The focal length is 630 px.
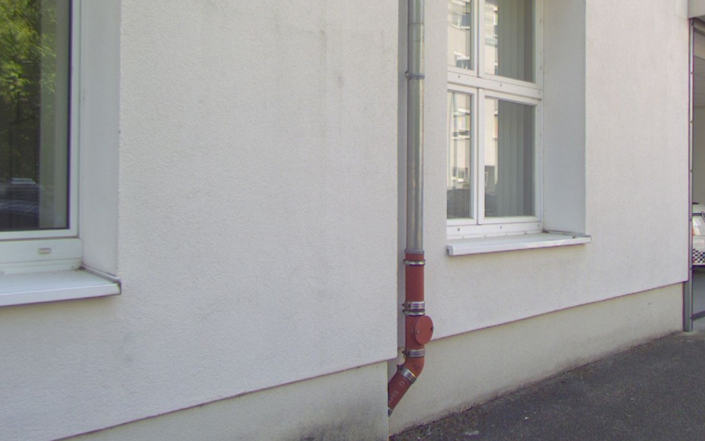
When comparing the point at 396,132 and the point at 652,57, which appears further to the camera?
the point at 652,57

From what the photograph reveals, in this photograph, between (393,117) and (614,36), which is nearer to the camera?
(393,117)

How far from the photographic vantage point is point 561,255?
193 inches

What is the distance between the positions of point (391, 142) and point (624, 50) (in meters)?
3.22

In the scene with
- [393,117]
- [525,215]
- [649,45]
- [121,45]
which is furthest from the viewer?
[649,45]

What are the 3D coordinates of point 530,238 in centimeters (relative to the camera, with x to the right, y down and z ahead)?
(127, 12, 450)

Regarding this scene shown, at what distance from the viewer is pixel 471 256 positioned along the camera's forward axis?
13.8 ft

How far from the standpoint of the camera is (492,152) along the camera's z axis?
5423mm

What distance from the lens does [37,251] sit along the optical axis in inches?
104

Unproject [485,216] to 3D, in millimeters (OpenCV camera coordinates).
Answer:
(1051, -33, 4971)

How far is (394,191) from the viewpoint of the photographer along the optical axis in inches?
146

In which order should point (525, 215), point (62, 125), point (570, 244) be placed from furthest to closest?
1. point (525, 215)
2. point (570, 244)
3. point (62, 125)

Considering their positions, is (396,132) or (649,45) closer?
(396,132)

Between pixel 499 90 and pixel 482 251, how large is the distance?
144 cm

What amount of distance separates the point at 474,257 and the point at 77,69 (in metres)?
2.68

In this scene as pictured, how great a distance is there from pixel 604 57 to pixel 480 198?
67.2 inches

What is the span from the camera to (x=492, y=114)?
17.8ft

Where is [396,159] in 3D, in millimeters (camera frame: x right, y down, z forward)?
(254, -336, 3546)

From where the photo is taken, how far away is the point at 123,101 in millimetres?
2446

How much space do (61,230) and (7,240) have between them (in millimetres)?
210

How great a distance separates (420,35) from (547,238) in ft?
6.24

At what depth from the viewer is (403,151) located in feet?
12.2

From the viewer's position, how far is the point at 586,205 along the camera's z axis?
522 cm
